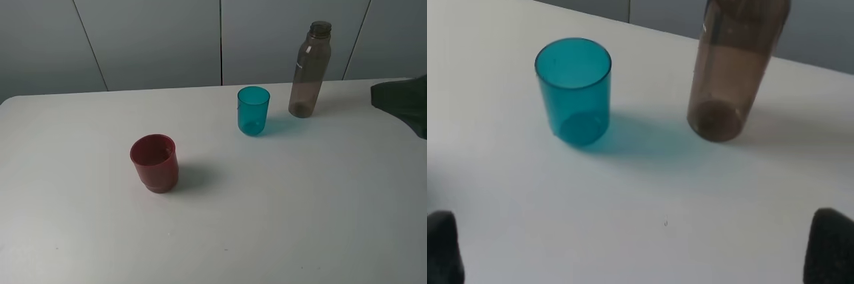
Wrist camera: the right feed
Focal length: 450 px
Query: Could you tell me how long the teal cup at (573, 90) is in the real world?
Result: Approx. 4.5 inches
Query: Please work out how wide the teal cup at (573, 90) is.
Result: Approx. 2.5 inches
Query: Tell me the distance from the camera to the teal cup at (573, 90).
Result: Approx. 15.4 inches
